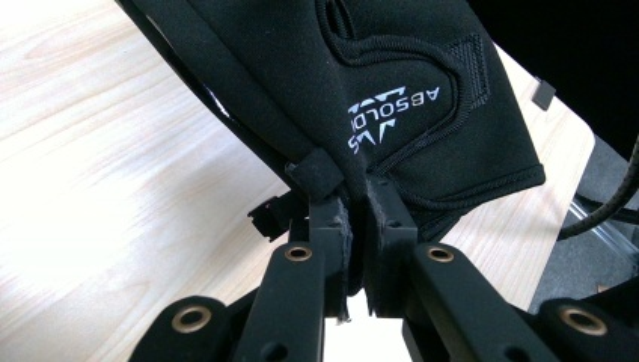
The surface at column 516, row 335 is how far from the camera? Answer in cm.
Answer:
Approx. 5 centimeters
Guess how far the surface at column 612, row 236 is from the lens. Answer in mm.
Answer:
Approx. 1233 millimeters
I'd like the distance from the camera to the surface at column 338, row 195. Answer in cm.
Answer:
Approx. 9 centimeters
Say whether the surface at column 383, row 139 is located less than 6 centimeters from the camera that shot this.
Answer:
No
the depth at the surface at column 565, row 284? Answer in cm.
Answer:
Approx. 112 centimeters
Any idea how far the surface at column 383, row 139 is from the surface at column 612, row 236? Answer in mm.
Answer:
Approx. 1582 millimeters
